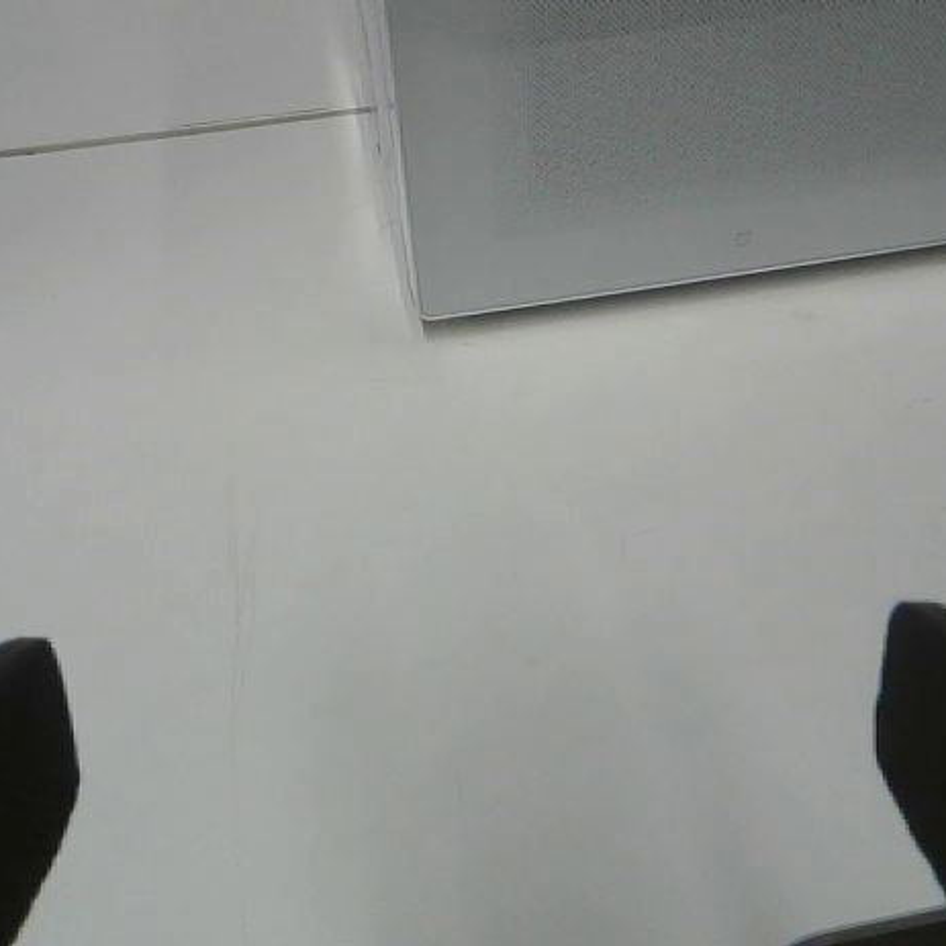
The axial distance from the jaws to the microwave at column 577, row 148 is 37 cm.
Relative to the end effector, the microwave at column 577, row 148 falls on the right.
